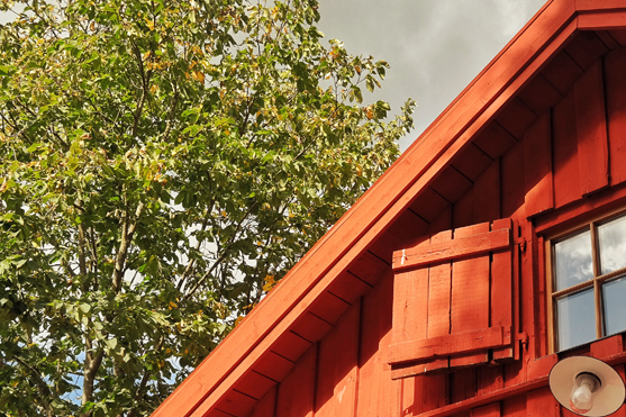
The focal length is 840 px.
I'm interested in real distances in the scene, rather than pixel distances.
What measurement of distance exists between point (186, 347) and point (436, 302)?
5.13 meters

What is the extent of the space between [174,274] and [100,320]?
9.88 ft

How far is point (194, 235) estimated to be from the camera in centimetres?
1138

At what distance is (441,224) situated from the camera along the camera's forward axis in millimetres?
5664

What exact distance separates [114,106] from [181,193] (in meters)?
2.02

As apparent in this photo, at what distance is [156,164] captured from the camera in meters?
8.90

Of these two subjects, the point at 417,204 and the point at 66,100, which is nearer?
the point at 417,204

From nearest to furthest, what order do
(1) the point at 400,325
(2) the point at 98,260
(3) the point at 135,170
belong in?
(1) the point at 400,325 < (3) the point at 135,170 < (2) the point at 98,260

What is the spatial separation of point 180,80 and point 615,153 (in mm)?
7273

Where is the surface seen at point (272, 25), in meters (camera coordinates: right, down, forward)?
(-0.54, -2.60, 12.47)

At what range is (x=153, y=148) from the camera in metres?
9.60

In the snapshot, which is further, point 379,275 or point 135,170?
point 135,170

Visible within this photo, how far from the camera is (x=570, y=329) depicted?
14.7 feet

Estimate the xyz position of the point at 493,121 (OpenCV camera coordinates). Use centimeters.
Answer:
(117, -56, 536)

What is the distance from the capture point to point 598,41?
5245mm

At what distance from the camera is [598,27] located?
16.5ft

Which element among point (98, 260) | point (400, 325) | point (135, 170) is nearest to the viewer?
point (400, 325)

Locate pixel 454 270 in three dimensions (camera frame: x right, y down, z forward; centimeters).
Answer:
(87, 38, 507)

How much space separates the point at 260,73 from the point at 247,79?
0.72 ft

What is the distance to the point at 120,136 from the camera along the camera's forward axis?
11.4 meters

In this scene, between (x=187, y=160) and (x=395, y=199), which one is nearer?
(x=395, y=199)

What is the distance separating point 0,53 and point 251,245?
13.7 ft

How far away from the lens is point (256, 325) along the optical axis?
5.85 metres
